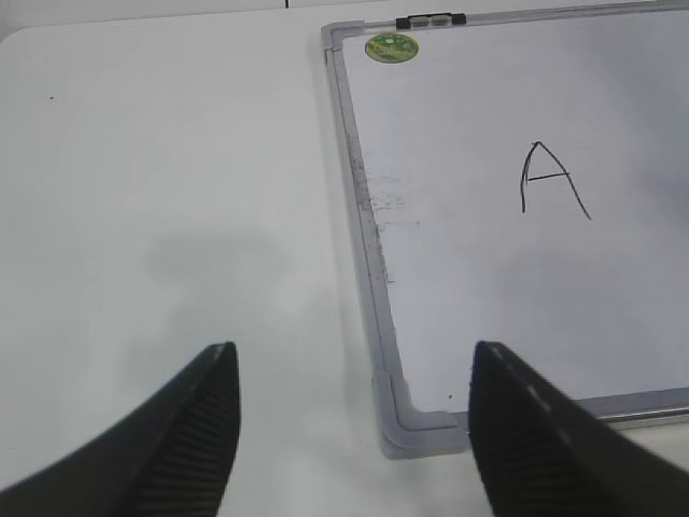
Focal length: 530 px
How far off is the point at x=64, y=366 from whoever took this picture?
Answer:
13.4 inches
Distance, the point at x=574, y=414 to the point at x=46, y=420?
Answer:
12.8 inches
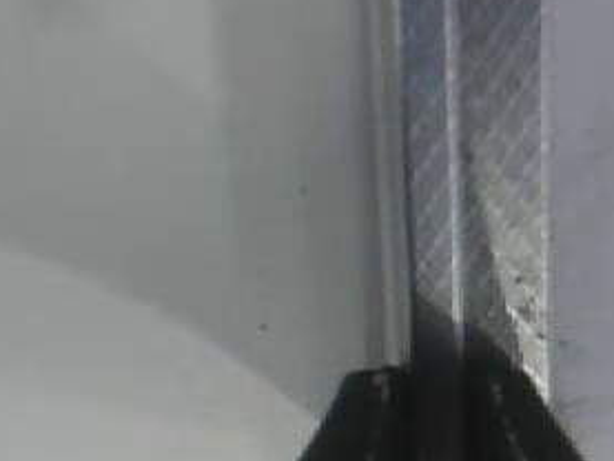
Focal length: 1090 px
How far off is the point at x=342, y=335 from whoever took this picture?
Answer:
4.8 inches
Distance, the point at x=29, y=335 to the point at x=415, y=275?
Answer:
1.6 inches
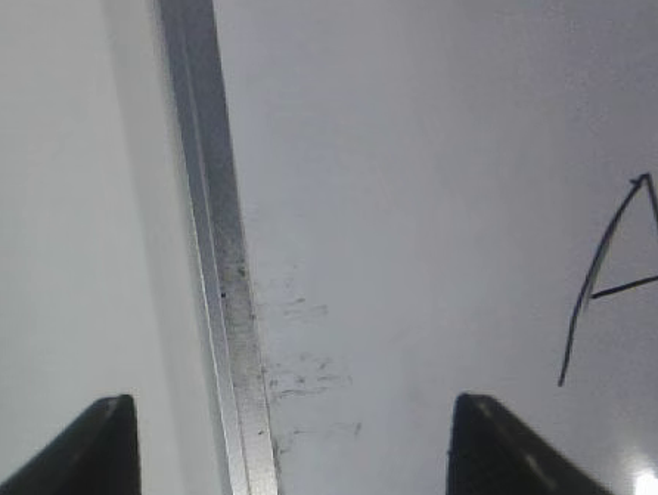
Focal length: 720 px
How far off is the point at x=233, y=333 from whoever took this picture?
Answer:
9.7 inches
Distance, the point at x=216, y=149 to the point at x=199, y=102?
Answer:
0.6 inches
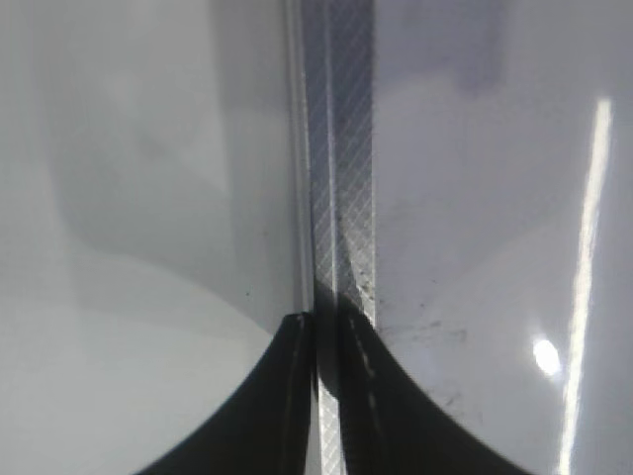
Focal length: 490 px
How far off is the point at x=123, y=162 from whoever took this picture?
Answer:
4.0 inches
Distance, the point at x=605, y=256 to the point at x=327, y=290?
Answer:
3.0 inches
